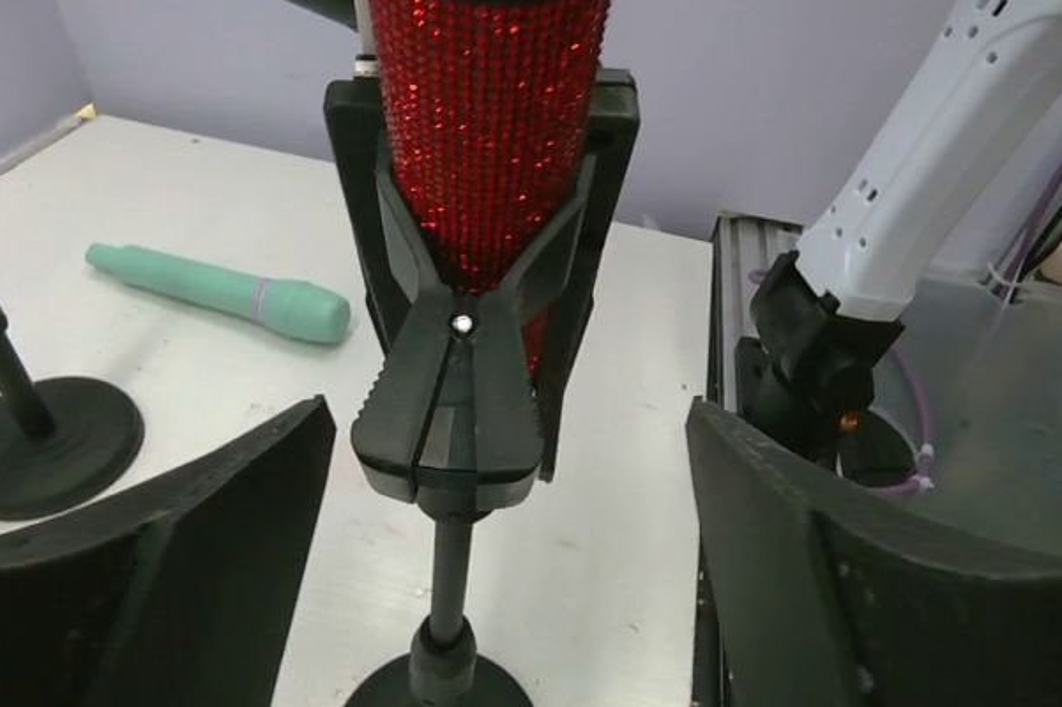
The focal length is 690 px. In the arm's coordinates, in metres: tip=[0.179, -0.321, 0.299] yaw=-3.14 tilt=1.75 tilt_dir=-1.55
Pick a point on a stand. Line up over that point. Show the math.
Stand: pixel (52, 440)
Where the gripper would land: (508, 420)
Offset right in the image ≈ -0.285 m
Offset up in the image ≈ 0.189 m (as if seen from straight overhead; perspective puts the point's pixel below the landing spot)
Image right, in the arm's axes = (cos(yaw), sin(yaw)) = (cos(-3.14), sin(-3.14)) = (-1.000, -0.002)
Image up, in the arm's axes = (-sin(yaw), cos(yaw)) = (0.002, -1.000)
Move = offset right × image right + offset up × image up = -0.285 × (-1.000, -0.002) + 0.189 × (0.002, -1.000) = (0.285, -0.188) m
Goal = tip + move = (0.179, -0.321) + (0.285, -0.188) = (0.464, -0.509) m
Distance to move = √(0.285² + (-0.188)²) = 0.341 m
Lined up before moving (within 0.02 m)? 0.341 ≥ 0.02, so no
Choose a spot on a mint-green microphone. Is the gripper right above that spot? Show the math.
Mint-green microphone: pixel (308, 311)
Where the gripper would land: (508, 420)
Offset right in the image ≈ -0.150 m
Offset up in the image ≈ 0.312 m
Image right, in the arm's axes = (cos(yaw), sin(yaw)) = (cos(-3.14), sin(-3.14)) = (-1.000, -0.002)
Image up, in the arm's axes = (-sin(yaw), cos(yaw)) = (0.002, -1.000)
Move = offset right × image right + offset up × image up = -0.150 × (-1.000, -0.002) + 0.312 × (0.002, -1.000) = (0.151, -0.312) m
Goal = tip + move = (0.179, -0.321) + (0.151, -0.312) = (0.330, -0.633) m
Distance to move = √(0.151² + (-0.312)²) = 0.347 m
Lined up (within 0.02 m)? 0.347 ≥ 0.02, so no
